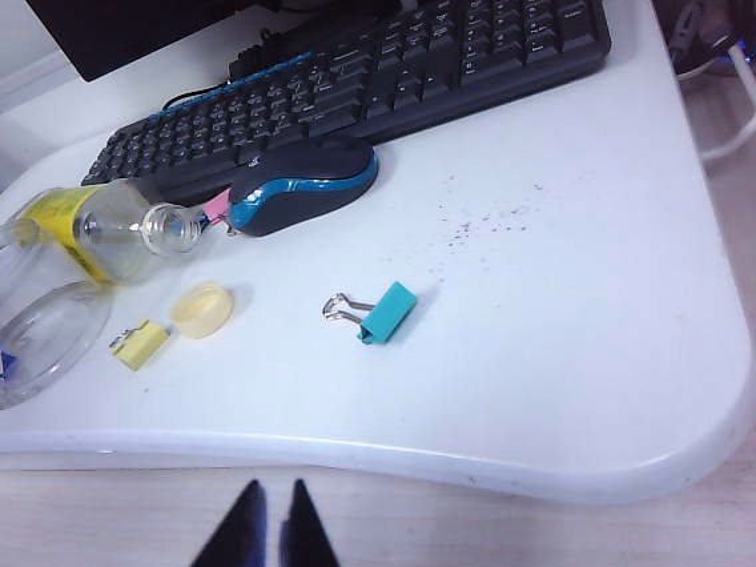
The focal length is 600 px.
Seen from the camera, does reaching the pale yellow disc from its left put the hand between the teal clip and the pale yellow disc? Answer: no
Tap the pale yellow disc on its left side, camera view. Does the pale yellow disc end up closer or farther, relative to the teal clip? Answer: closer
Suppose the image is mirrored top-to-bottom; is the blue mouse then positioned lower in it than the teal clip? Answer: yes
